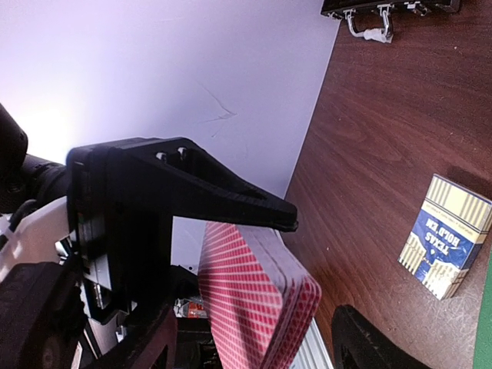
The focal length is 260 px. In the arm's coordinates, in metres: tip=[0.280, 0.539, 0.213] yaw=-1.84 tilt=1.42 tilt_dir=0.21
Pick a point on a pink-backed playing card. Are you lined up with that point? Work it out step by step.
Pink-backed playing card: at (260, 296)
Spot straight below the gripper: (254, 322)
Error right in the picture ~ 0.026 m
Error up in the picture ~ 0.005 m
Picture right, in the arm's axes = (cos(yaw), sin(yaw)) = (cos(-1.84), sin(-1.84)) = (-0.266, -0.964)
Picture up, in the arm's axes = (-sin(yaw), cos(yaw)) = (0.964, -0.266)
Move = error right * picture right + error up * picture up = 0.026 * (-0.266, -0.964) + 0.005 * (0.964, -0.266) = (-0.002, -0.026) m
Target = tip + move = (0.280, 0.539) + (-0.002, -0.026) = (0.278, 0.513) m
Distance to move = sqrt((-0.002)**2 + (-0.026)**2) = 0.026 m
Lined up (within 0.02 m)? 0.026 >= 0.02, so no
